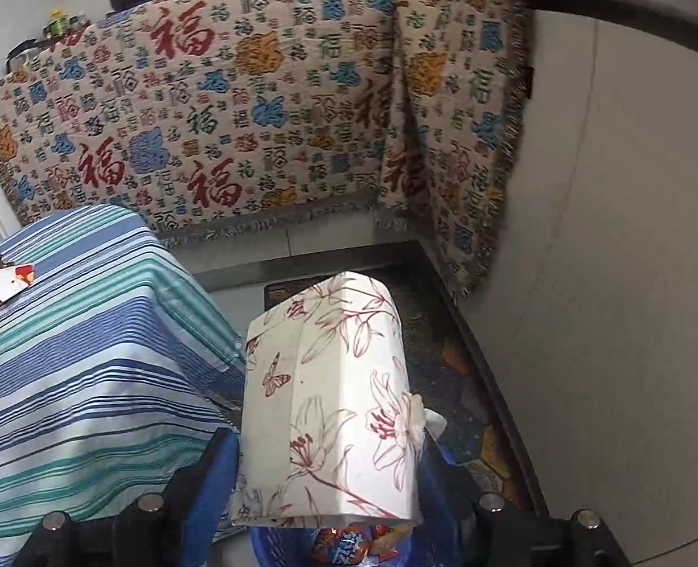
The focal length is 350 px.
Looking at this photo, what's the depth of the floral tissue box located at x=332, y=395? Approx. 8.9 centimeters
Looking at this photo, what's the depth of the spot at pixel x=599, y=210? Approx. 32.5 centimeters
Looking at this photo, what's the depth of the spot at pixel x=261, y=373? Approx. 11.5 centimeters
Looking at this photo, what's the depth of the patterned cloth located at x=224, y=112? Approx. 62.6 centimeters
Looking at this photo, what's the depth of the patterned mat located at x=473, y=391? Approx. 71.6 centimeters
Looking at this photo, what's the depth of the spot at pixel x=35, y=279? Approx. 32.3 centimeters
